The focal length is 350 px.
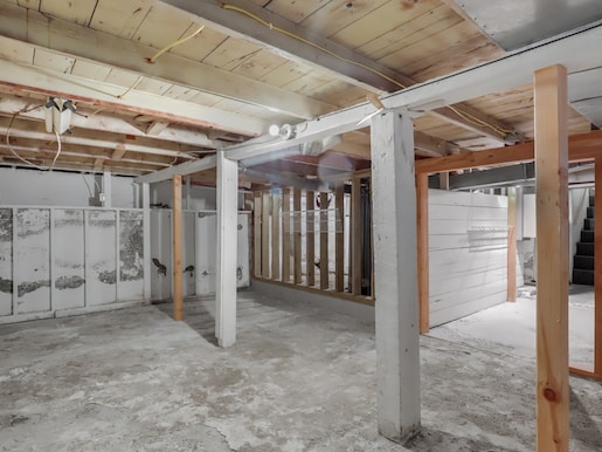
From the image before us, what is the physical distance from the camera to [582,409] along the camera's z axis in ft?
7.49

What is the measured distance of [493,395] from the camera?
2.45 m

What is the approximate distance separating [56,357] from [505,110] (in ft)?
13.7

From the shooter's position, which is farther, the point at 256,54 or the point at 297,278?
the point at 297,278

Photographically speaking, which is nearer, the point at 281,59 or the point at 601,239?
the point at 281,59

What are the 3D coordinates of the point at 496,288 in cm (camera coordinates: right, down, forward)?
(278, 90, 525)

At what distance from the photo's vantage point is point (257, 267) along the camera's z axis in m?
6.47

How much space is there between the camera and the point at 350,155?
380cm

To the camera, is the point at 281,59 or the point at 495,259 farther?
the point at 495,259

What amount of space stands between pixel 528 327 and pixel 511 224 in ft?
6.05

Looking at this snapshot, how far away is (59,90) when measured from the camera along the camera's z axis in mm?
1942

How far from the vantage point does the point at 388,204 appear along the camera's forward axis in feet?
6.32

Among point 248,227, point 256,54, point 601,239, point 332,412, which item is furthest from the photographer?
point 248,227

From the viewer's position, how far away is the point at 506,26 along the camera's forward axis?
1342mm

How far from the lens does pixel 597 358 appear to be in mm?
2733

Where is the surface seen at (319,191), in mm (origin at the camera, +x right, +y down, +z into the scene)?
(267, -515, 5376)

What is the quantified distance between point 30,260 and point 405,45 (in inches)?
190

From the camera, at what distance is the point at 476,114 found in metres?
2.73

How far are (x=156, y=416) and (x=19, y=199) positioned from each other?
398 cm

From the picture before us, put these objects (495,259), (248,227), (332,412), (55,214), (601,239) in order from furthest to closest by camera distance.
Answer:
(248,227)
(495,259)
(55,214)
(601,239)
(332,412)

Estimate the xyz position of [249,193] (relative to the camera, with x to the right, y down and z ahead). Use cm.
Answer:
(-99, -60, 666)

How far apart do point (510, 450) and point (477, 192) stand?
148 inches

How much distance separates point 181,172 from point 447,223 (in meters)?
3.20
